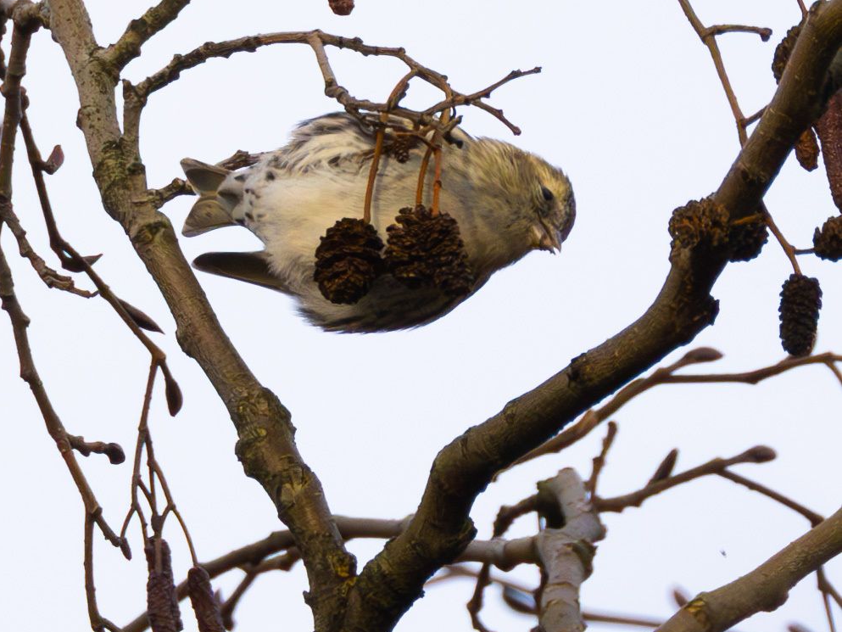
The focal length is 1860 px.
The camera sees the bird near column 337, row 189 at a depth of 45.7 cm.
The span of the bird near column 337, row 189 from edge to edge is 5.4 cm.
